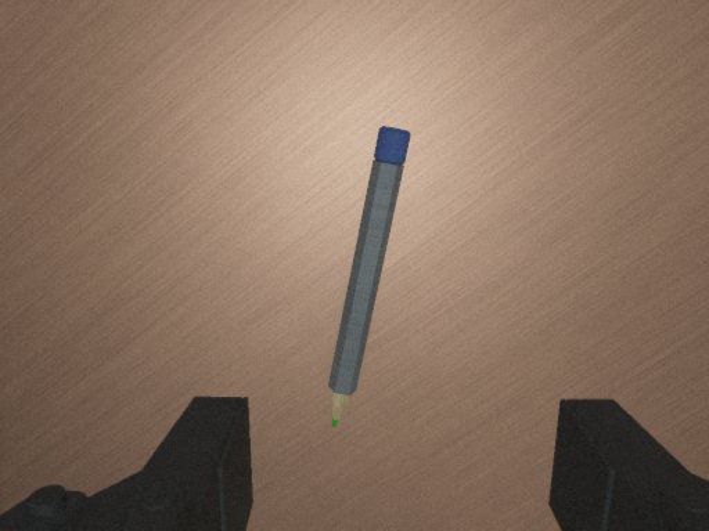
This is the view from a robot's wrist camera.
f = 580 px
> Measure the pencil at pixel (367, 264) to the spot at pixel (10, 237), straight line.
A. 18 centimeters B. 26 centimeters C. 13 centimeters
C
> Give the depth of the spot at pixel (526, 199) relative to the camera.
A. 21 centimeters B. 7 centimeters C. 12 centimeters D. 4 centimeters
A
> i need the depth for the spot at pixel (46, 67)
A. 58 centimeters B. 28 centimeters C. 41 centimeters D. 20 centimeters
D
